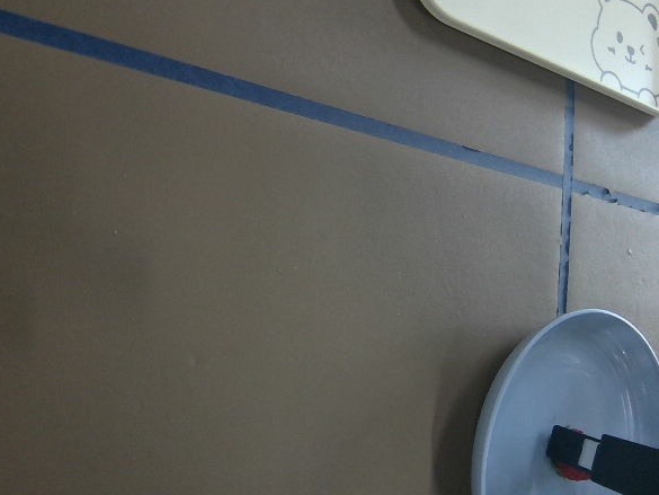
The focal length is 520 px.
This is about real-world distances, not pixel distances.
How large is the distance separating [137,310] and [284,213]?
3.31 inches

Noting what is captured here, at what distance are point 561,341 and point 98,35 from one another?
1.068 feet

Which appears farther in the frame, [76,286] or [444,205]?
[444,205]

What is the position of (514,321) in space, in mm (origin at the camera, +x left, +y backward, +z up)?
(-122, -345, -49)

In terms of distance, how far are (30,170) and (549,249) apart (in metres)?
0.315

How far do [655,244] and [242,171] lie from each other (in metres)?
0.357

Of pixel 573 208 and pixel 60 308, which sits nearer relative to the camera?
pixel 60 308

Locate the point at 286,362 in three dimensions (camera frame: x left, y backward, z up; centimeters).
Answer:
(2.1, -26.4, -5.8)

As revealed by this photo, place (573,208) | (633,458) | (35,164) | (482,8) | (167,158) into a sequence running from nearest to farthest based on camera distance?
(35,164)
(167,158)
(633,458)
(482,8)
(573,208)

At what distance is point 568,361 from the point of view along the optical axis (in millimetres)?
360

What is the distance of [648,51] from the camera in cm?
43.5

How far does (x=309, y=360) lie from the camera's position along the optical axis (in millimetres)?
270

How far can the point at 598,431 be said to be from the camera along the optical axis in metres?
0.376

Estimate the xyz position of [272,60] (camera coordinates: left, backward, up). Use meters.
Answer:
(0.029, -0.268, 0.096)

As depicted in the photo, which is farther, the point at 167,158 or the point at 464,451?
the point at 464,451

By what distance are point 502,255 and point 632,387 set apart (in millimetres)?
159

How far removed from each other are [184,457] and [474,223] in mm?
214

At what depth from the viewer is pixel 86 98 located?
8.86 inches

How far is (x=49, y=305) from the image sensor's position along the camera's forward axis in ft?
0.704

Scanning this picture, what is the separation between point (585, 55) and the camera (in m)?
0.392

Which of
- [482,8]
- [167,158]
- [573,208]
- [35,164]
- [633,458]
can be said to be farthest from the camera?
[573,208]

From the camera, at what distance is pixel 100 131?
0.227 metres

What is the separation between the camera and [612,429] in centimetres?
38.3
